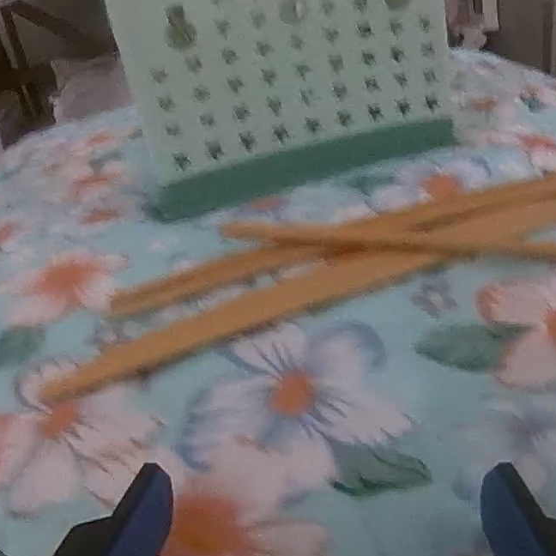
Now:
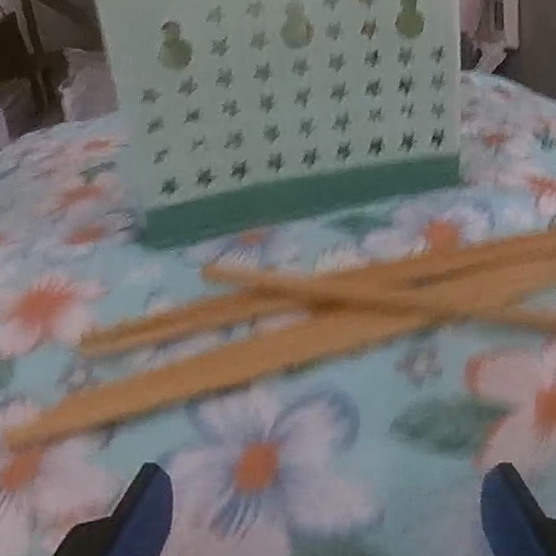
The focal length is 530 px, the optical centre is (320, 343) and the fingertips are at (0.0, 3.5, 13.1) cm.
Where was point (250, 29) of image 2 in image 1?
[249, 9]
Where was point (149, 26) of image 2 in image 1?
[154, 11]
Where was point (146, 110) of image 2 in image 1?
[155, 90]
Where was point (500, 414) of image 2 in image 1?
[515, 335]
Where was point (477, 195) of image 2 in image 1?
[472, 152]
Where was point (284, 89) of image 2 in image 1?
[284, 64]
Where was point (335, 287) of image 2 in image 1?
[350, 233]
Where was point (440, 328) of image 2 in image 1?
[450, 265]
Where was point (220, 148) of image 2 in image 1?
[228, 123]
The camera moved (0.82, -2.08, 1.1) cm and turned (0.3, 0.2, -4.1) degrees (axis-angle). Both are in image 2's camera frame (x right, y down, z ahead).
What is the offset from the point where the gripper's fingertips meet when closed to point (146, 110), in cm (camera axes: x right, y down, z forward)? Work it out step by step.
Match in image 1: (155, 90)
Lens distortion: too large to triangulate
Depth ≈ 22.2 cm
Right of the camera ≈ -8.2 cm
Down from the camera ≈ -11.0 cm
From the fingertips = (right, down, depth) - fingertips = (-8.2, -11.0, 22.2) - (0.0, 3.5, 13.1) = (-8.2, -14.5, 9.1) cm
If I closed now, would that point be between the fingertips? no
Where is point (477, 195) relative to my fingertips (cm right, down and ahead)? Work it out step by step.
Match in image 1: (472, 152)
Lens distortion: too large to triangulate
Depth ≈ 25.9 cm
Right of the camera ≈ 8.1 cm
Down from the camera ≈ -7.7 cm
From the fingertips = (right, down, depth) - fingertips = (8.1, -7.7, 25.9) - (0.0, 3.5, 13.1) = (8.1, -11.2, 12.8) cm
If I closed now, would that point be between the fingertips? no
